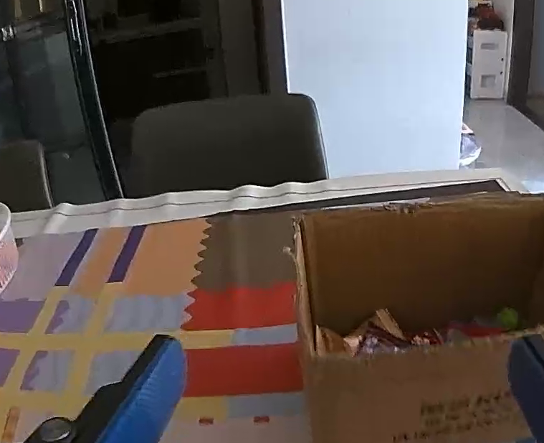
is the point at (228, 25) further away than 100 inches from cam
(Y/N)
N
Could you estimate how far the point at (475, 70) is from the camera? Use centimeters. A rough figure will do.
321
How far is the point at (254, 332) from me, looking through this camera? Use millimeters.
451
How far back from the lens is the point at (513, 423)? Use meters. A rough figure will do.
0.26
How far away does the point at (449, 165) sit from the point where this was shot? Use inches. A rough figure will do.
60
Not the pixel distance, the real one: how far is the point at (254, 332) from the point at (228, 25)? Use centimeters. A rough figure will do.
133
